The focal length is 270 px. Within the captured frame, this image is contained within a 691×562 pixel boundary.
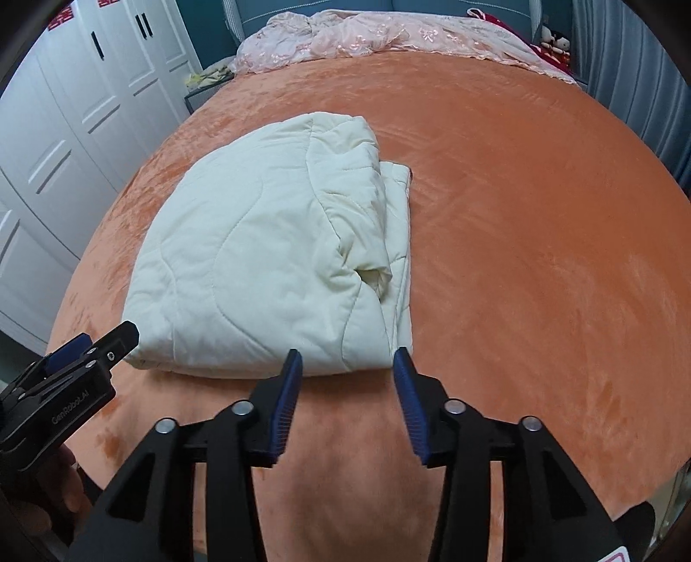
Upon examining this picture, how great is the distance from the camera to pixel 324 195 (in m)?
0.169

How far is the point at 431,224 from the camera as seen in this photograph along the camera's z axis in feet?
0.876

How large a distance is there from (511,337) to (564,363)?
2.37 inches

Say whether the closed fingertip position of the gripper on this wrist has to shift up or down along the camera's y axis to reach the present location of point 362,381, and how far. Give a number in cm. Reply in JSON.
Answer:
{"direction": "down", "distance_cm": 3.3}

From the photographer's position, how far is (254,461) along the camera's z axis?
0.211 ft

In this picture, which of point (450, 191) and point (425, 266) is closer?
point (425, 266)

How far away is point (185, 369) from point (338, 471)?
14.4cm

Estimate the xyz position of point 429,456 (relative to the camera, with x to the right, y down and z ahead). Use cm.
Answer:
(2.3, 4.6, 6.1)

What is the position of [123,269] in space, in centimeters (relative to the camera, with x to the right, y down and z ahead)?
(-36.4, -3.4, 32.4)

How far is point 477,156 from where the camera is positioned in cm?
32.1

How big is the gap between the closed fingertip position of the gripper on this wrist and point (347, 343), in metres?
0.013

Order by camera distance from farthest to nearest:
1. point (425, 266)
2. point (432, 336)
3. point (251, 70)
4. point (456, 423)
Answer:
point (251, 70) > point (425, 266) > point (432, 336) > point (456, 423)

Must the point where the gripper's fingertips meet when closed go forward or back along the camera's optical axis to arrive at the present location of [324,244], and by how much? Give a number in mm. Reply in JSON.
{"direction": "forward", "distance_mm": 22}

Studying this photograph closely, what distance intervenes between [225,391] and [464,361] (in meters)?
0.204

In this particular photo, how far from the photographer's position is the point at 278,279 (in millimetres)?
151

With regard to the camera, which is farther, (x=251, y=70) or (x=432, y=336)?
(x=251, y=70)

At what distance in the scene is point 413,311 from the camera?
8.74 inches

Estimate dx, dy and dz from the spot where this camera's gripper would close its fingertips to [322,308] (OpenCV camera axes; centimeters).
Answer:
(-1.4, -2.7, 1.3)

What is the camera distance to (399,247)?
180mm

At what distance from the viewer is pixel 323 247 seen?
0.151m

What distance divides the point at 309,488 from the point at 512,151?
0.495 metres

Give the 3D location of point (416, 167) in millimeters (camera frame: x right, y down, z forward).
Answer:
(92, -163, 322)

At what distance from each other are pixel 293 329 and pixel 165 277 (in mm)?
120

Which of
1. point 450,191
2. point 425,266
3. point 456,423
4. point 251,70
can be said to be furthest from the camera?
point 251,70

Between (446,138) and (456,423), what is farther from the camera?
(446,138)

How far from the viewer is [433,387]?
8.7 centimetres

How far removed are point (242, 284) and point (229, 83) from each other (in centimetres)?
134.3
